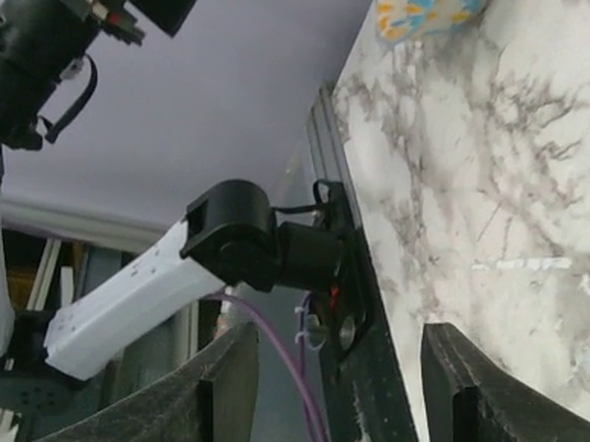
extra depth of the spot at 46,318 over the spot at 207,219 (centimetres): 9.2
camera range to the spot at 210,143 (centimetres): 83.1
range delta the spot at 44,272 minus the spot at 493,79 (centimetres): 201.5
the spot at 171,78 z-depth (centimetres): 76.7
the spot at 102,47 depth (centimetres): 73.6
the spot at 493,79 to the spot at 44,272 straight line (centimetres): 231.0
